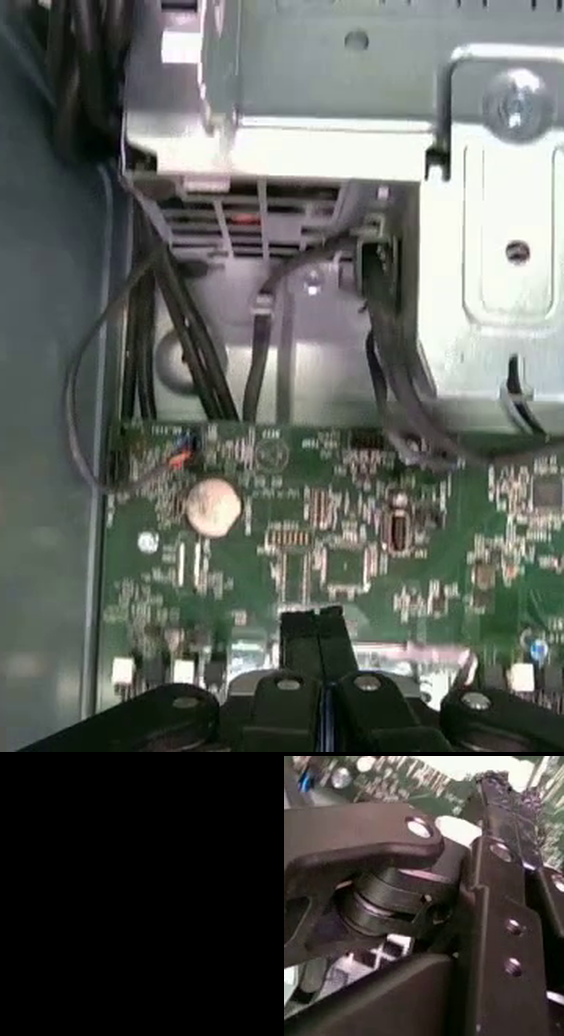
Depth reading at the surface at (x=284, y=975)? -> Approximately 17.8 centimeters.
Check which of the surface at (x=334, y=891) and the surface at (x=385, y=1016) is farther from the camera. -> The surface at (x=334, y=891).
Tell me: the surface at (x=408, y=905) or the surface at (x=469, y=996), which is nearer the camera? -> The surface at (x=469, y=996).
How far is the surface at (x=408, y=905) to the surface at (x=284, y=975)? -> Approximately 8.1 centimeters.
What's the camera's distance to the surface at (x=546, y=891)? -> Approximately 12.0 centimeters.
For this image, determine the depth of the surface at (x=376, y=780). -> Approximately 22.5 centimeters.
